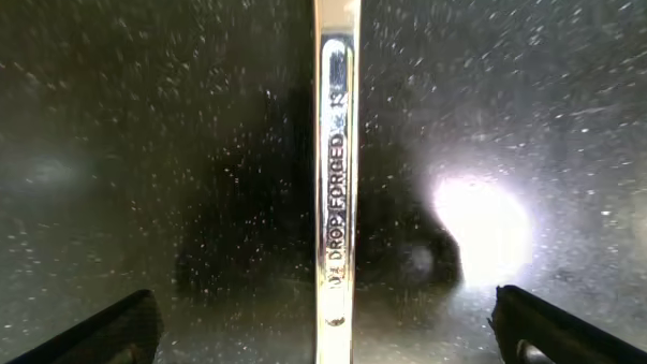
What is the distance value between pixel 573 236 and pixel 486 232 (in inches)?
1.08

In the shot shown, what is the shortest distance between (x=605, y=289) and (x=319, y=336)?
0.092m

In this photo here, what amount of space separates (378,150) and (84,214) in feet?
0.288

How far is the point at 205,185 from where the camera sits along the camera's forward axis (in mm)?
100

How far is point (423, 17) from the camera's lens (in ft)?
0.315

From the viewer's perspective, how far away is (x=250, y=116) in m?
0.098

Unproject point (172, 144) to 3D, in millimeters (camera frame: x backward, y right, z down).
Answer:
(-98, -43, -11)

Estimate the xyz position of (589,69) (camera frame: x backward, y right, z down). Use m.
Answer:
(-0.099, 0.076, -0.032)

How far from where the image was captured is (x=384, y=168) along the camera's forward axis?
4.01 inches

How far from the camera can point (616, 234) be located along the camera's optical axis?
107mm

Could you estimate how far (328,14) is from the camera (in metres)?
0.093

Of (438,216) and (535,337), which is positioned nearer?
(535,337)

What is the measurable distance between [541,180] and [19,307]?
0.163 m

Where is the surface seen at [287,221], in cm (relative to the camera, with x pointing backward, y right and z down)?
(-10.3, -1.1, 1.2)

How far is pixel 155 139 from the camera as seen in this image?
0.321 feet

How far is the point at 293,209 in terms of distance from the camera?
10.2 centimetres

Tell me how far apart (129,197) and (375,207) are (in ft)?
0.236

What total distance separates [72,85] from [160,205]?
1.60 inches

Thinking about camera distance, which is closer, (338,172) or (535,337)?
(535,337)

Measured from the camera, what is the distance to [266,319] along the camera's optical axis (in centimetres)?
10.7
